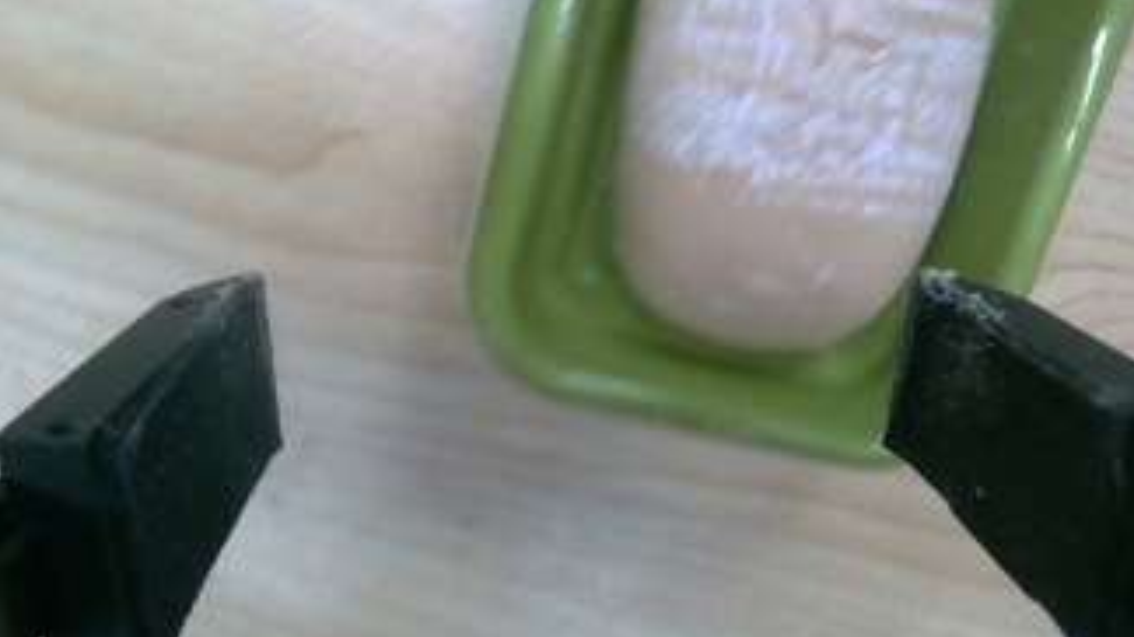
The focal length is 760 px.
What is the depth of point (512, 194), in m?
0.119
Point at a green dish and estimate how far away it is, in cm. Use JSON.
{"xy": [572, 330], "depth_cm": 13.2}
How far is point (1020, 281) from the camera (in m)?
0.129
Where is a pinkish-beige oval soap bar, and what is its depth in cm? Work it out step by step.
Pixel: (806, 64)
Edge pixels: (630, 76), (966, 122)
Span in pixels = sqrt((966 - 630)^2 + (122 - 76)^2) = 339 px
True span: about 5.4 cm
Distance from the camera = focal length * true span / span in pixels = 760 * 5.4 / 339 = 12.1 cm
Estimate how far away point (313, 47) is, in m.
0.147
